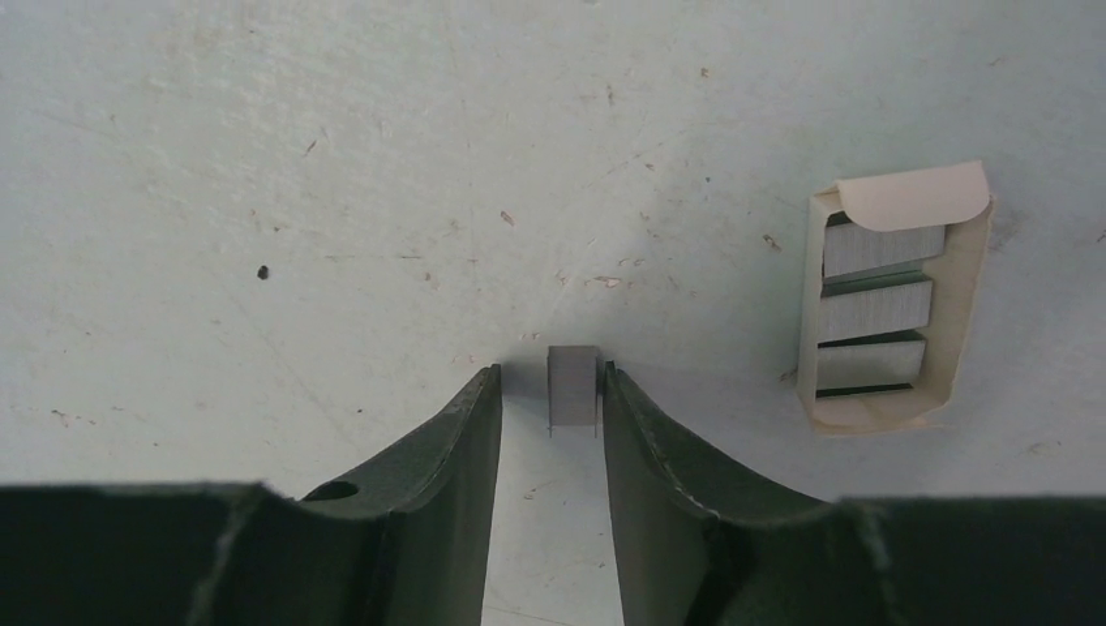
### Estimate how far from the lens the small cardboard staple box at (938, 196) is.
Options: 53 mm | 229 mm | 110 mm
110 mm

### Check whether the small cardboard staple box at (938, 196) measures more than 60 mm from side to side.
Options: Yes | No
No

